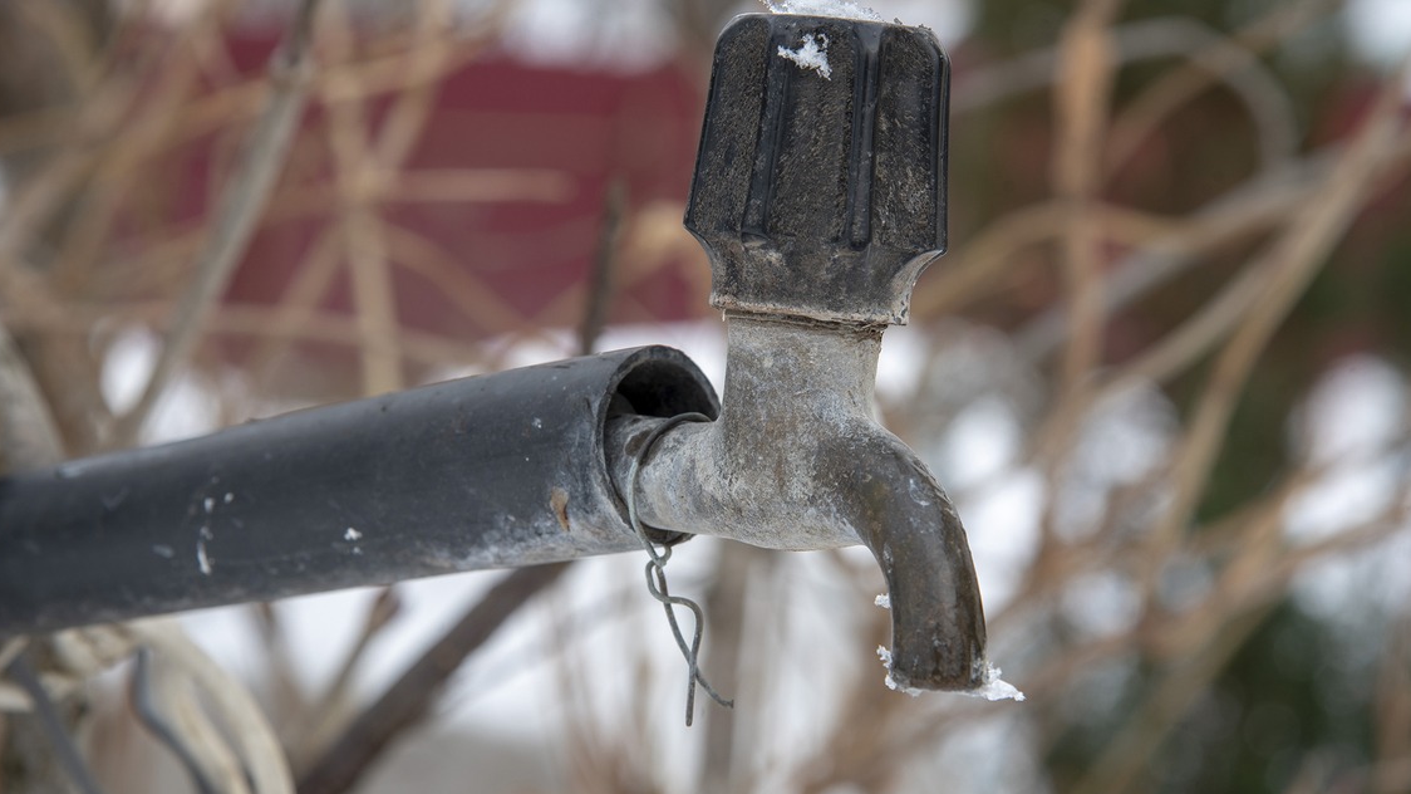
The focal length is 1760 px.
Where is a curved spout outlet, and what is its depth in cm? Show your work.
Position in the image: (819, 486)
Edge pixels: (724, 398), (997, 675)
Apparent size = sqrt((997 - 724)^2 + (675 - 398)^2) = 389 px
True size ≈ 5.8 cm
Distance from the camera = focal length * true size / apparent size = 1760 * 5.8 / 389 = 26.2 cm
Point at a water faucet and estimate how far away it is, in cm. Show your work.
Position in the image: (821, 320)
Edge pixels: (799, 19), (893, 682)
Apparent size = sqrt((893 - 799)^2 + (682 - 19)^2) = 670 px
True size ≈ 9.9 cm
Distance from the camera = focal length * true size / apparent size = 1760 * 9.9 / 670 = 26.0 cm
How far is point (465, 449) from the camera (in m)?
0.289
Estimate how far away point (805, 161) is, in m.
0.258
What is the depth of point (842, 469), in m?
0.259
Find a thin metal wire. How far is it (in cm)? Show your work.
Position in the image: (662, 577)
Edge pixels: (647, 435), (693, 720)
Apparent size = sqrt((693 - 647)^2 + (720 - 435)^2) = 289 px
True size ≈ 4.8 cm
Distance from the camera = focal length * true size / apparent size = 1760 * 4.8 / 289 = 29.2 cm
